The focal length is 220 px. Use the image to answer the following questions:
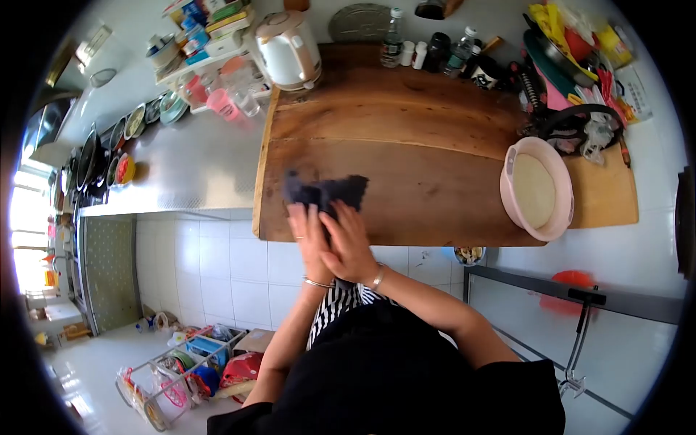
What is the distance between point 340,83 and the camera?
59.7 cm

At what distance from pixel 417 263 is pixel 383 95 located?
1014mm

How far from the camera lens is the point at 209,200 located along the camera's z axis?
132.1 cm

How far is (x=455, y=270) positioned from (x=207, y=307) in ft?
5.835

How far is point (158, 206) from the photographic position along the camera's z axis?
121.8cm

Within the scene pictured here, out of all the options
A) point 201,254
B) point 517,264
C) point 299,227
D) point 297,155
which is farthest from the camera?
point 201,254

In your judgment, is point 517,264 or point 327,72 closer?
point 327,72

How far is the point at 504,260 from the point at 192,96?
5.638 feet

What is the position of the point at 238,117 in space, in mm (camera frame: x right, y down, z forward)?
(-413, -375, 650)

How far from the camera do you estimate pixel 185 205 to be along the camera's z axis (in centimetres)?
127.5

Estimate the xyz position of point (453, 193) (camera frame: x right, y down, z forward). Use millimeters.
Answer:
(272, -82, 567)

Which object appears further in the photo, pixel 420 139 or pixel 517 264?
pixel 517 264

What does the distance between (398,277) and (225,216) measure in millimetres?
1338

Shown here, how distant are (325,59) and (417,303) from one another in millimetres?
762

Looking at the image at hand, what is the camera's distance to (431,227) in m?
0.560

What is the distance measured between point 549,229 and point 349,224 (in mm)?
628

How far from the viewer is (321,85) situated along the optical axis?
59.5 cm

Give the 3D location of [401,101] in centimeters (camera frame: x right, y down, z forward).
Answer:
(13.9, -36.2, 58.3)

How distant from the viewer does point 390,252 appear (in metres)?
1.764

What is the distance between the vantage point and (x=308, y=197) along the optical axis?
35.8 cm

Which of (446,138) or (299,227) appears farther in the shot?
(446,138)

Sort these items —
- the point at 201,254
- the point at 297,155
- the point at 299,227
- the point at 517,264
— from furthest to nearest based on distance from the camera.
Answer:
the point at 201,254 → the point at 517,264 → the point at 297,155 → the point at 299,227

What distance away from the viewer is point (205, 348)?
0.923 m
